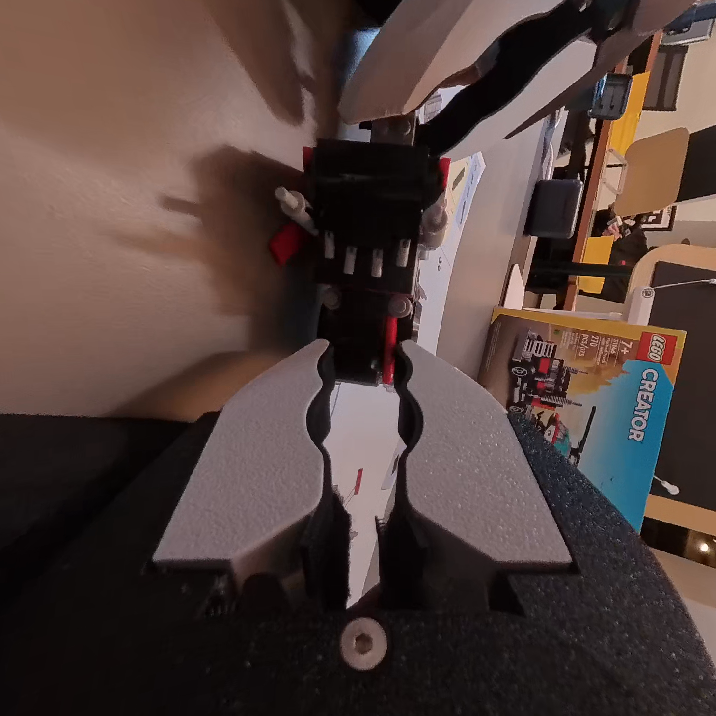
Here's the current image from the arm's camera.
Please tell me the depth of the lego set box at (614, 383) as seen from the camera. Around 40.6 cm.
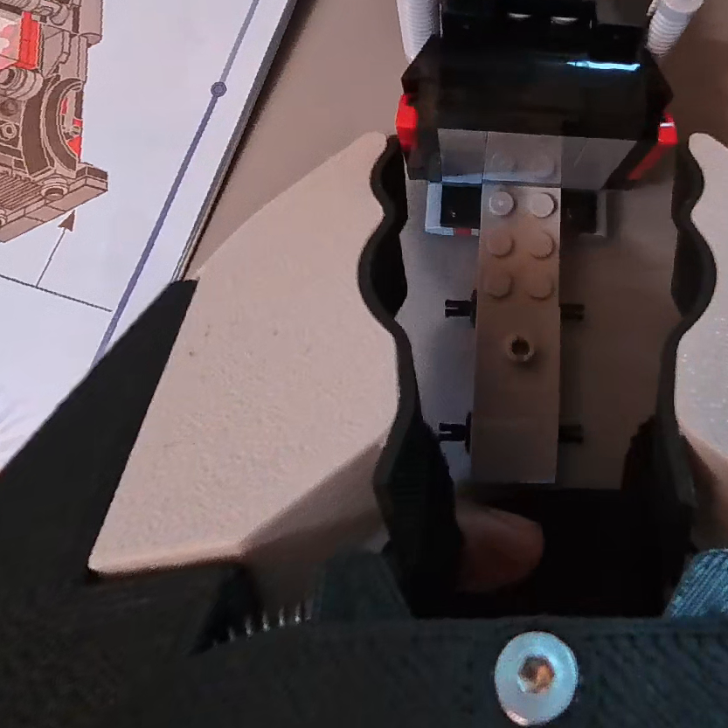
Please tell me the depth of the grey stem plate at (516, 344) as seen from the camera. Around 13.4 cm.
